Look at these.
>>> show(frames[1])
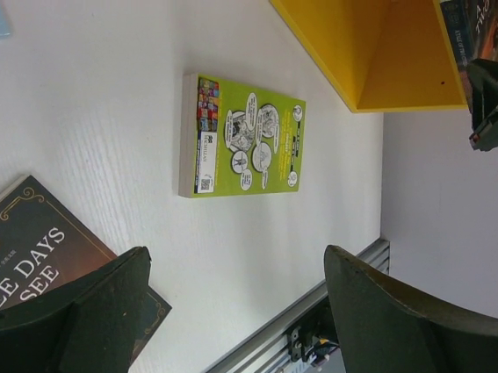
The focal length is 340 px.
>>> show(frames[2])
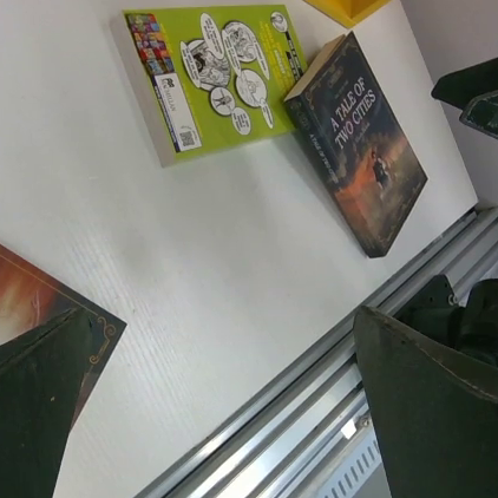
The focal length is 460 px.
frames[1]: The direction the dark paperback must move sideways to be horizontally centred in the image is right.
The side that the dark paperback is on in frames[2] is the right.
